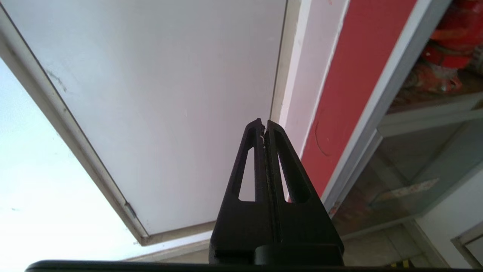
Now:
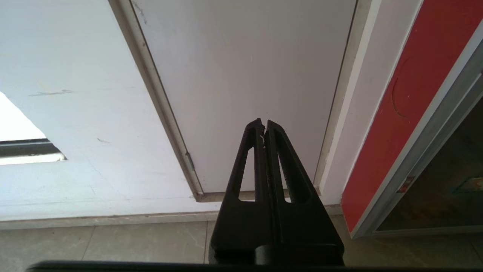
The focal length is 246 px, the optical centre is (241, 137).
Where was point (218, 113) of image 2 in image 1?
[156, 163]
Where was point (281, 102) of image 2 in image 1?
[219, 146]
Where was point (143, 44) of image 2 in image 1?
[64, 110]
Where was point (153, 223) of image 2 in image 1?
out of view
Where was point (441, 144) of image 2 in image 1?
[357, 176]
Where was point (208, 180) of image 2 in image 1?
[153, 222]
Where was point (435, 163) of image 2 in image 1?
[354, 189]
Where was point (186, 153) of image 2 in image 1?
[125, 203]
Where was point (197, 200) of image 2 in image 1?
[142, 244]
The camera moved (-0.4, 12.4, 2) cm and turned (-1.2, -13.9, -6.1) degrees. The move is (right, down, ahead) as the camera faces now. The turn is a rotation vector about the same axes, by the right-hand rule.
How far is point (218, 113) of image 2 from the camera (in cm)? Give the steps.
Match in image 1: (156, 163)
Lens distortion: small
Without the rotation = (156, 163) rotated by (1.2, 13.9, 6.1) degrees = (217, 151)
Disparity in y = 151 - 113 = 38 px
Pixels from centre = 151 - 137 = 14 px
Depth = (focal length × move down - pixels from centre × move ahead) / disparity = (246 × 12.4 - 14 × 2) / 38 = (3050.4 - 28) / 38 = 3022.4 / 38 = 79.5 cm
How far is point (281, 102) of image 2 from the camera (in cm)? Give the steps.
Match in image 1: (219, 146)
Lens distortion: small
Without the rotation = (219, 146) rotated by (1.2, 13.9, 6.1) degrees = (278, 142)
Disparity in y = 142 - 102 = 40 px
Pixels from centre = 142 - 137 = 5 px
Depth = (focal length × move down - pixels from centre × move ahead) / disparity = (246 × 12.4 - 5 × 2) / 40 = (3050.4 - 10) / 40 = 3040.4 / 40 = 76.0 cm
